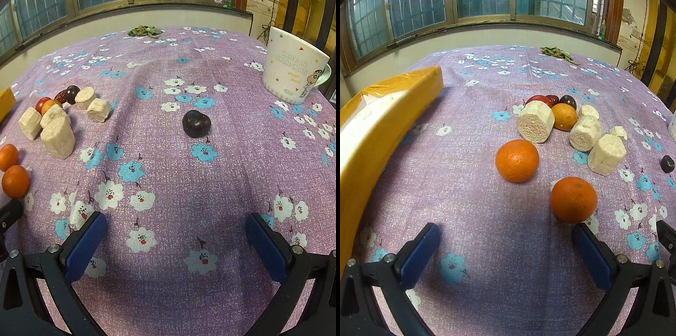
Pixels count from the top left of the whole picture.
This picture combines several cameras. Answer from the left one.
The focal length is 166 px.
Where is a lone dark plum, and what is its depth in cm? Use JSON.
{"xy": [196, 123], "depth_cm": 13.9}
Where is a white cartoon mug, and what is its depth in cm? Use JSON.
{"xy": [292, 70], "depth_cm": 15.0}
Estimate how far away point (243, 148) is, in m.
0.144
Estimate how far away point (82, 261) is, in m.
0.067
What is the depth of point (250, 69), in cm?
24.6
